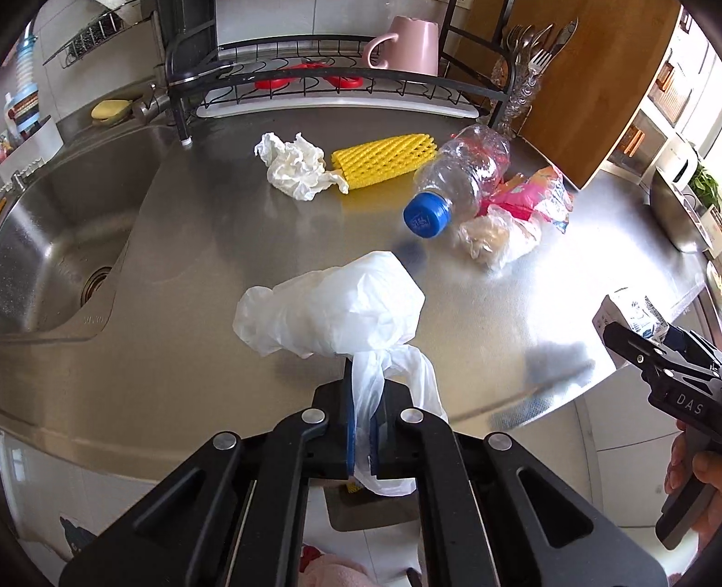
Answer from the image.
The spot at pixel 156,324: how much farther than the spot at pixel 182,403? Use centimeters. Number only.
2.1
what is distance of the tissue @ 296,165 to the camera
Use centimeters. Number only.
20.3
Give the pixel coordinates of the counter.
179,287
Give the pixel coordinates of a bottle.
459,181
